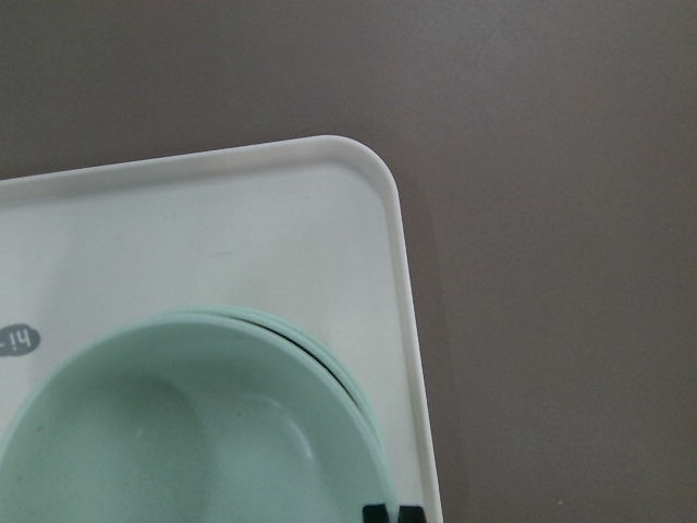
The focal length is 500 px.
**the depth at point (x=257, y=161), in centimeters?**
25.5

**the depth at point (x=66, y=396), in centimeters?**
20.0

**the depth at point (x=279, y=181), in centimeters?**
25.5

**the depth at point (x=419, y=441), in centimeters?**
24.3

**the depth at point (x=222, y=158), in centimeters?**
25.5

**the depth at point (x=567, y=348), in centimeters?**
24.8

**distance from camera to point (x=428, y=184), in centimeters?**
25.4

